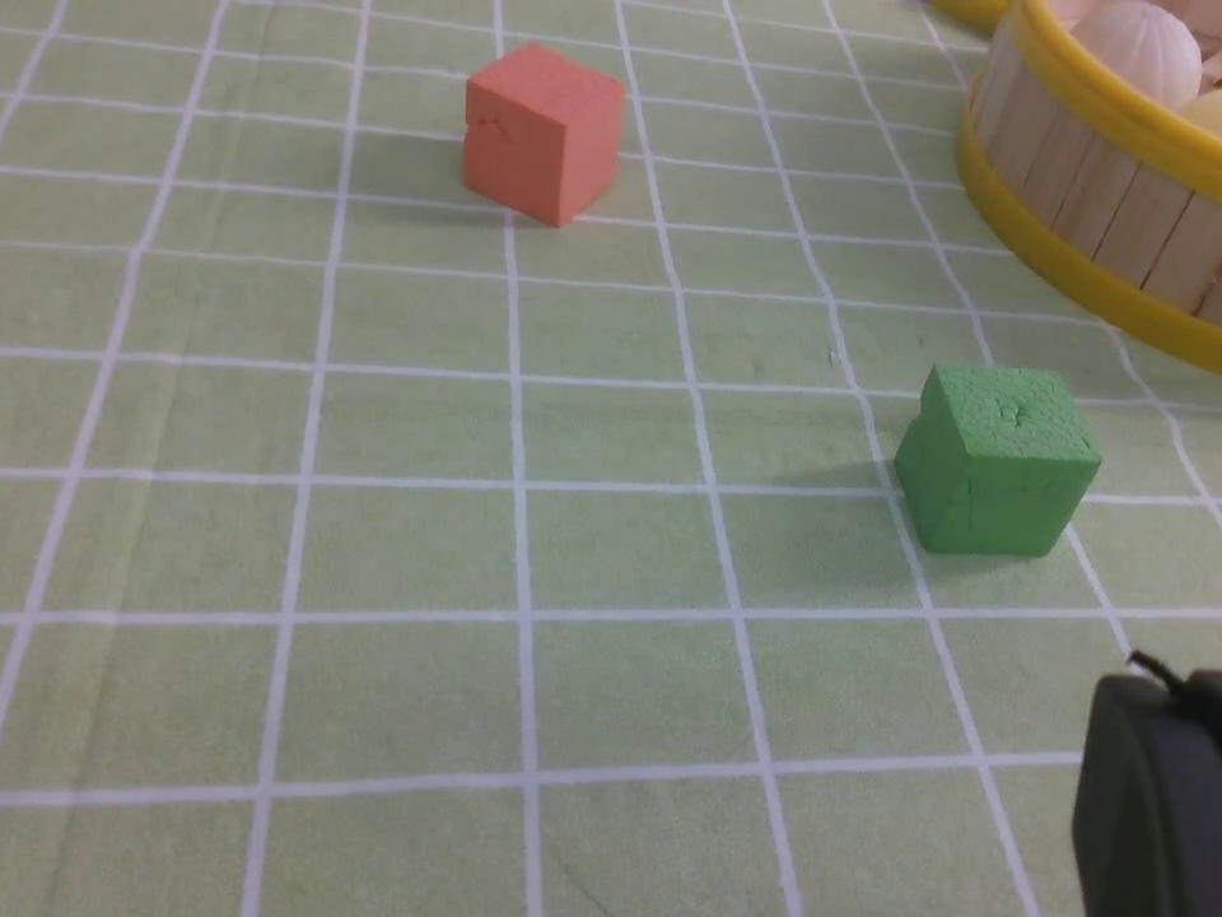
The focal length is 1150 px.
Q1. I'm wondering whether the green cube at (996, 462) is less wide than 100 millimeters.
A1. yes

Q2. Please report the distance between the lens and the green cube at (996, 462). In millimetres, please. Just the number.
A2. 265

